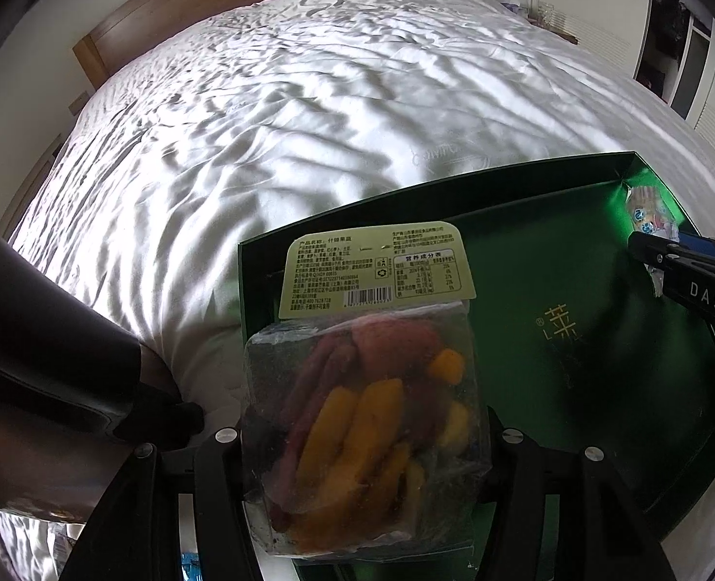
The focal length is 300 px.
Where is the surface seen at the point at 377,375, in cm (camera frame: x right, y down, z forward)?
(0.5, 2.1, 7.3)

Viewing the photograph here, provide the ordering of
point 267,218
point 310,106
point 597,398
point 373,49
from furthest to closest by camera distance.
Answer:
point 373,49
point 310,106
point 267,218
point 597,398

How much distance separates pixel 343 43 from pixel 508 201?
407 mm

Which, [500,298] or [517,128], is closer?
[500,298]

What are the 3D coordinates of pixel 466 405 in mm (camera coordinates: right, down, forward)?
(27, 29, 68)

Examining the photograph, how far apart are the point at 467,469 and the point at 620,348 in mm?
126

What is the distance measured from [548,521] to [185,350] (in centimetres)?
21.6

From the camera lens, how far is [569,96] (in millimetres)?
209

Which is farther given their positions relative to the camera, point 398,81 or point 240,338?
point 398,81

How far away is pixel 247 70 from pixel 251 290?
43.9 cm

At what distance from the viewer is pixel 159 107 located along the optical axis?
1.259ft

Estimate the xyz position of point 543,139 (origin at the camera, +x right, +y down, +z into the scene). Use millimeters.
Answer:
(146, -122, 182)

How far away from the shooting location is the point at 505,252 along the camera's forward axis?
0.148 metres

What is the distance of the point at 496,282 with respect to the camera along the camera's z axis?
0.142m

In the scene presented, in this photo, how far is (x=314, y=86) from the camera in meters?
0.269

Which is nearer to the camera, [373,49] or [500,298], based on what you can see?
[500,298]

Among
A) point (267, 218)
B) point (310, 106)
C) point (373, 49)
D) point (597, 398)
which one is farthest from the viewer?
point (373, 49)

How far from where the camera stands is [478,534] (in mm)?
88

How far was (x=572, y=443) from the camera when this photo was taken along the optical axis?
0.323 feet

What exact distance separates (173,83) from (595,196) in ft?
2.639

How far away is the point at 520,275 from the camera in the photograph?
142 millimetres

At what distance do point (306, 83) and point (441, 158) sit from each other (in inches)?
8.51

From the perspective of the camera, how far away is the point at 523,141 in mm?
182
